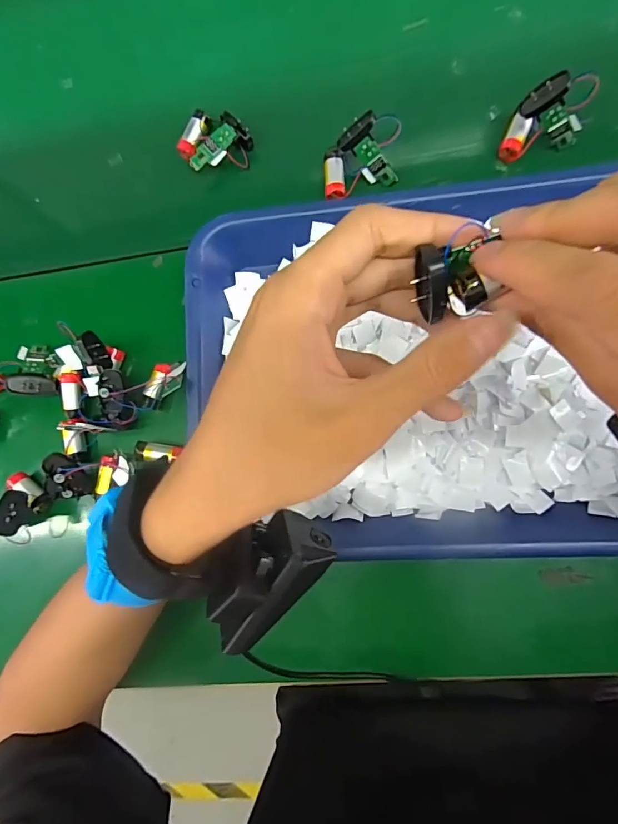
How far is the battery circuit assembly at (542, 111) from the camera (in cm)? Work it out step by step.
Endpoints: (499, 161), (598, 76)
Real size ≈ 9.3 cm
Size in the image = sqrt((598 - 499)^2 + (161 - 76)^2) = 130 px
Focal length ≈ 440 px
Distance = focal length * real size / size in the image = 440 * 9.3 / 130 = 31.5 cm
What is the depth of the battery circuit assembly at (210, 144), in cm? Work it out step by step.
Endpoints: (176, 143), (254, 143)
Real size ≈ 6.3 cm
Size in the image = 254 - 176 = 78 px
Distance = focal length * real size / size in the image = 440 * 6.3 / 78 = 35.5 cm
